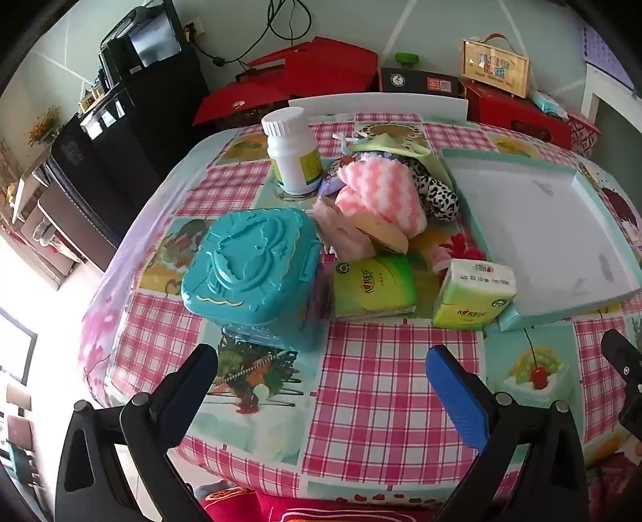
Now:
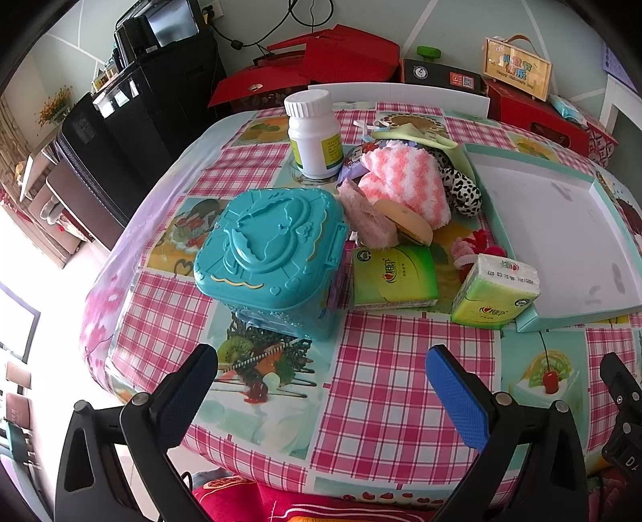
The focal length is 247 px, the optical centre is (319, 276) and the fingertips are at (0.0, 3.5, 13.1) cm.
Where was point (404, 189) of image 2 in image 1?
[378, 201]
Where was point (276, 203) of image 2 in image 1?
[253, 224]
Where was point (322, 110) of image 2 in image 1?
[298, 128]
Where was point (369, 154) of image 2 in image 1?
[344, 168]
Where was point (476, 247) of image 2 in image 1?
[454, 251]
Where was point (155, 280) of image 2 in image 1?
[148, 300]
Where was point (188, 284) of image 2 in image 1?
[179, 303]
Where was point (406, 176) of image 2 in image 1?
[380, 188]
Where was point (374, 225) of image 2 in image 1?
[347, 239]
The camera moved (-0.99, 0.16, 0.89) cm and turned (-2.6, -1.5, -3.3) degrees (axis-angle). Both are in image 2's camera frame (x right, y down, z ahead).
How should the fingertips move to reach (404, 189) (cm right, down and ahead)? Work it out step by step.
Same point in image 1: (378, 201)
Lens distortion: too large to triangulate
Estimated depth ~ 17.6 cm
Right of the camera ~ 6.6 cm
Down from the camera ~ -6.7 cm
From the fingertips = (right, down, depth) - fingertips = (6.6, -6.7, 17.6) - (0.0, 3.5, 13.1) = (6.6, -10.2, 4.5) cm
If I closed now, would that point be between the fingertips? no
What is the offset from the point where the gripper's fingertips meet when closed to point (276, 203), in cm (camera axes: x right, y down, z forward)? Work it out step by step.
Same point in image 1: (253, 224)
Lens distortion: too large to triangulate
Estimated depth ~ 13.8 cm
Right of the camera ~ -2.5 cm
Down from the camera ~ -4.2 cm
From the fingertips = (right, down, depth) - fingertips = (-2.5, -4.2, 13.8) - (0.0, 3.5, 13.1) = (-2.5, -7.7, 0.7) cm
If I closed now, would that point be between the fingertips? no
